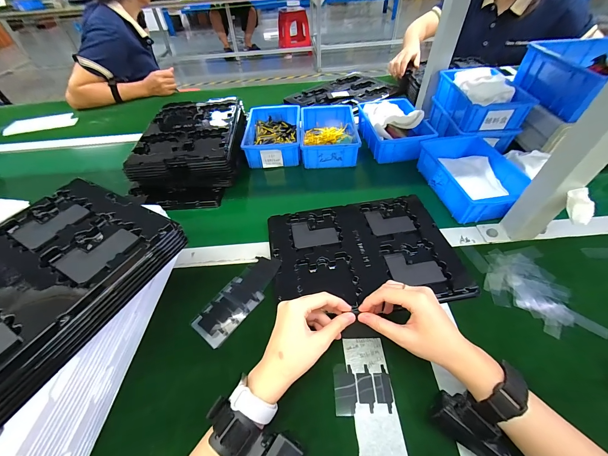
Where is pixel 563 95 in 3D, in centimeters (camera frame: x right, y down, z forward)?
(51.3, -26.2, 51.7)

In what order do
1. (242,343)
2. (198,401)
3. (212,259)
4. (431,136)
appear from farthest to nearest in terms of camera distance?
(431,136)
(212,259)
(242,343)
(198,401)

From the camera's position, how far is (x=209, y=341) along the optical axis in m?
0.372

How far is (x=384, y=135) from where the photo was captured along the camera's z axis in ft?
2.071

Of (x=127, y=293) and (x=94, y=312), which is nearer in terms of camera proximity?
(x=94, y=312)

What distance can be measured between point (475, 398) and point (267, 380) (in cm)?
22.1

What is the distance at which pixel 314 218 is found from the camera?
49.8 cm

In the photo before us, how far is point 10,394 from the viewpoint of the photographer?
0.809 feet

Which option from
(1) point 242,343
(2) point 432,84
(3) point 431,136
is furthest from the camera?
(2) point 432,84

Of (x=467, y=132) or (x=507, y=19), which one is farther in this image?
(x=507, y=19)

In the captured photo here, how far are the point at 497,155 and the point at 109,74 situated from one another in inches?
49.00

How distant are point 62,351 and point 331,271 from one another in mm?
346

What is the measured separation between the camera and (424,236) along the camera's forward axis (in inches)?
17.81

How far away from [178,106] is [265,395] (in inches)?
29.94

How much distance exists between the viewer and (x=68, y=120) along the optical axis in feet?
2.933

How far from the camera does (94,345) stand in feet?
1.029

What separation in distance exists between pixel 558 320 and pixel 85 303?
613 mm

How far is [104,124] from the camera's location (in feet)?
2.865

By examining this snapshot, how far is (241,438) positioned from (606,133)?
1.682 ft

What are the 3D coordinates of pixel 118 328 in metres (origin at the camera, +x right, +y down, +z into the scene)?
(-0.246, 0.134, 0.347)

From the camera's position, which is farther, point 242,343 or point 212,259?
point 212,259

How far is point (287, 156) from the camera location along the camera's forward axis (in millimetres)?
622

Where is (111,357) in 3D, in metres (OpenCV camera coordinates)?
(-0.246, 0.165, 0.334)
